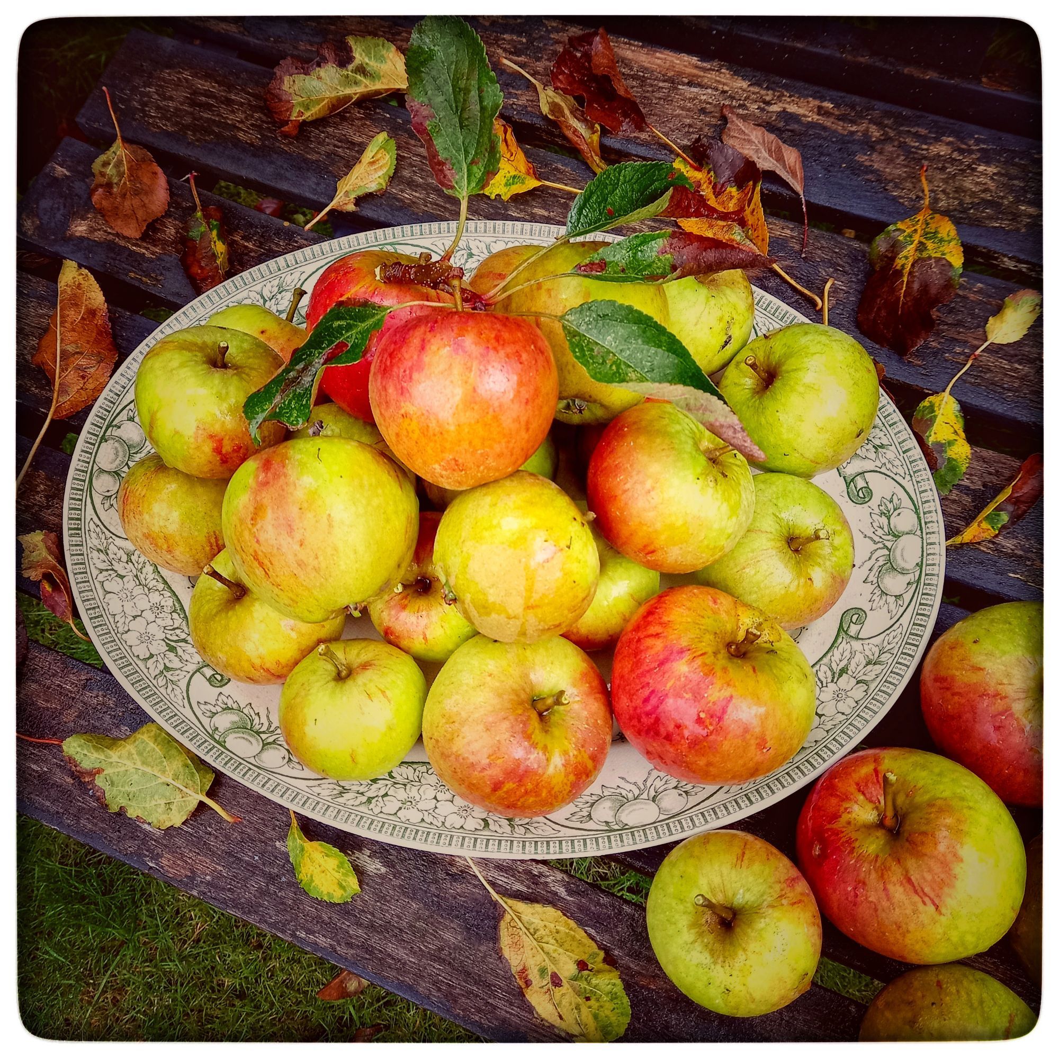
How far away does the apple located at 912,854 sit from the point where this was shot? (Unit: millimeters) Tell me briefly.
Depth: 417 mm.
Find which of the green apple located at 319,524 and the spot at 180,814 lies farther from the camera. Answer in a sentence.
The spot at 180,814 is the more distant one.
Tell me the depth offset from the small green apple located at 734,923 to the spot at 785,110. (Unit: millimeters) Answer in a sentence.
The spot at 785,110 is farther by 105 mm.
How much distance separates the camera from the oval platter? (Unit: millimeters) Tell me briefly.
Approximately 443 mm.
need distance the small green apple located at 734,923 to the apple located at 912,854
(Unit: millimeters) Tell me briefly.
71 mm
